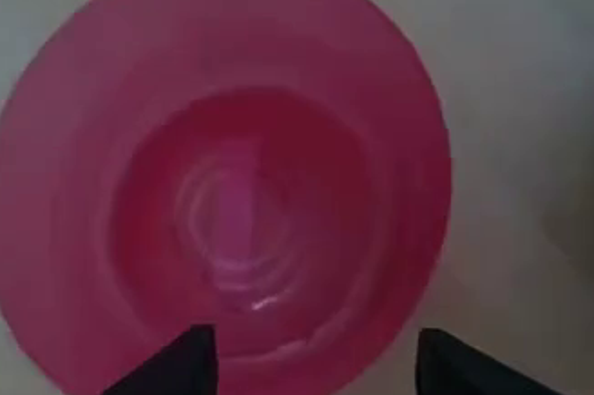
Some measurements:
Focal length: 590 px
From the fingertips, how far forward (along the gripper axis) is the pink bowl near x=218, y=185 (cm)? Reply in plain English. In the pointing direction, the distance still to close between the jaws and the pink bowl near x=218, y=185 is 8.4 cm.
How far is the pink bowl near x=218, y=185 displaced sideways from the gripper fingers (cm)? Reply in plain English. Measured left/right from the fingertips, the pink bowl near x=218, y=185 sits 2.0 cm to the left.
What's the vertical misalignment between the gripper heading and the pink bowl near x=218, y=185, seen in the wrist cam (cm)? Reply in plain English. Aligning the fingers with the pink bowl near x=218, y=185, as seen in the wrist camera, takes a vertical move of 1.1 cm up.
